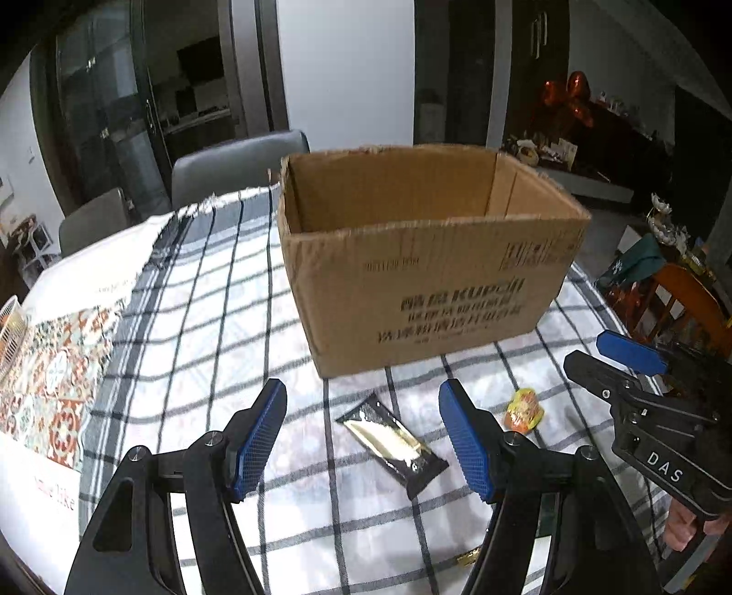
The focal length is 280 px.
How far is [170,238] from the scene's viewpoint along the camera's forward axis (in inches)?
17.72

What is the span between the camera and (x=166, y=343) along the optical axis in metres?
0.281

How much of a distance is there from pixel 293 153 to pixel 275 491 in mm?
647

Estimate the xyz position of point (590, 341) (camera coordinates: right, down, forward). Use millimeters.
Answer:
(276, 37, 258)

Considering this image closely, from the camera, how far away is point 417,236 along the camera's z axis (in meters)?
0.146

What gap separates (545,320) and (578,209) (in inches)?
6.02

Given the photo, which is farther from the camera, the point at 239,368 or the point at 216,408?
the point at 239,368

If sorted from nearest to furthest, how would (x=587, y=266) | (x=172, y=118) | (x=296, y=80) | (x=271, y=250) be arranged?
(x=271, y=250)
(x=296, y=80)
(x=587, y=266)
(x=172, y=118)

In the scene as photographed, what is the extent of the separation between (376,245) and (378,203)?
157 mm

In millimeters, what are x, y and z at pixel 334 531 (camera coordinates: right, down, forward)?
(-21, 164, 162)

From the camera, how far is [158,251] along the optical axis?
42.1 centimetres

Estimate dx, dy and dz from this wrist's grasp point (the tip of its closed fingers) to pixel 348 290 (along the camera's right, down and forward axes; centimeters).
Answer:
(-0.8, -4.7, 3.7)

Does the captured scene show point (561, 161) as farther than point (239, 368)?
Yes

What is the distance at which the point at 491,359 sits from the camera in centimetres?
25.7

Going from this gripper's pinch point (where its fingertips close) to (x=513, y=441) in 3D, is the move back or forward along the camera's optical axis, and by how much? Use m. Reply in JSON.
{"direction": "back", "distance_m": 0.056}

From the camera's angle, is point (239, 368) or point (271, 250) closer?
point (239, 368)

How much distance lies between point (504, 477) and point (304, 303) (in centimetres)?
14.2

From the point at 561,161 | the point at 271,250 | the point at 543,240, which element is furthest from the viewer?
the point at 561,161

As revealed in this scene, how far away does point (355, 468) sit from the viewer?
0.644ft

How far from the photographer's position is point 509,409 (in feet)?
0.676

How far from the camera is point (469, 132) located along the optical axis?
2.396m

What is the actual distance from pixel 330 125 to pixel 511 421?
134.3 cm

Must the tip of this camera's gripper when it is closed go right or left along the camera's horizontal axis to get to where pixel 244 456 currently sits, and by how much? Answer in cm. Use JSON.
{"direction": "left", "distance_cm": 3.6}

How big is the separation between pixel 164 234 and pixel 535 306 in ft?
2.121

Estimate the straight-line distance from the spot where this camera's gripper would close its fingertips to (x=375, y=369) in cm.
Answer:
12.3

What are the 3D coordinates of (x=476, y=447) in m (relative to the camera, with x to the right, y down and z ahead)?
(0.036, 0.043, 0.077)

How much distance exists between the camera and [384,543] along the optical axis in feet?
0.506
